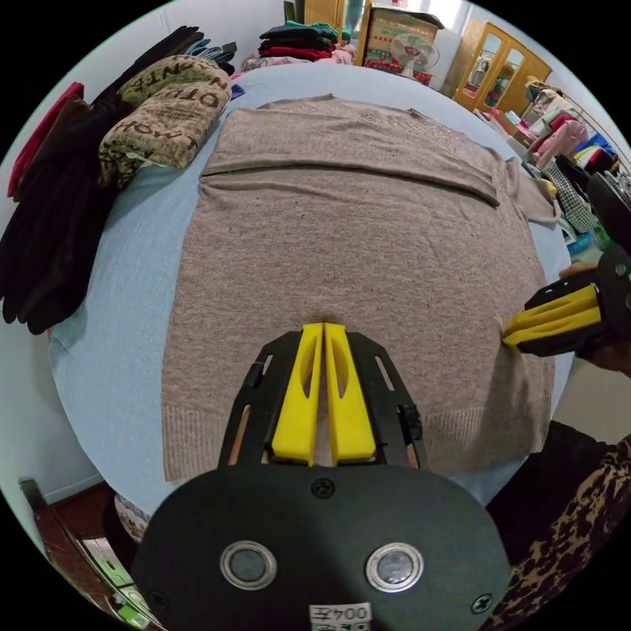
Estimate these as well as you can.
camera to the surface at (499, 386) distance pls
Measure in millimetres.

168 millimetres

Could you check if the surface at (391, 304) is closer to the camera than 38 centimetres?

yep

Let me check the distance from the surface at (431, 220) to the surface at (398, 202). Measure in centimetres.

4.7 centimetres

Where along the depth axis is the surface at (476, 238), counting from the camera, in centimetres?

21.1 centimetres

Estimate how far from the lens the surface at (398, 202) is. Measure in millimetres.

218 millimetres

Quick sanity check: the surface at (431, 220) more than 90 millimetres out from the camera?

yep

